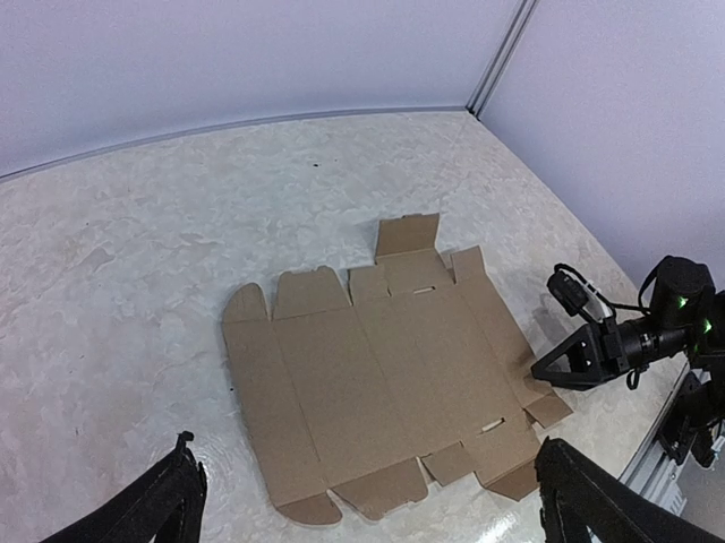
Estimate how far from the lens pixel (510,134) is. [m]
About 0.858 m
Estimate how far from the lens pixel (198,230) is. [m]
About 0.435 m
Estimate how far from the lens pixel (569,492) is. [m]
About 0.074 m
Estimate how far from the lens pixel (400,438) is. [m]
About 0.353 m
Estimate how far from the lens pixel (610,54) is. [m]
About 0.590 m
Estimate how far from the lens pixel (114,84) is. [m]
About 0.433 m
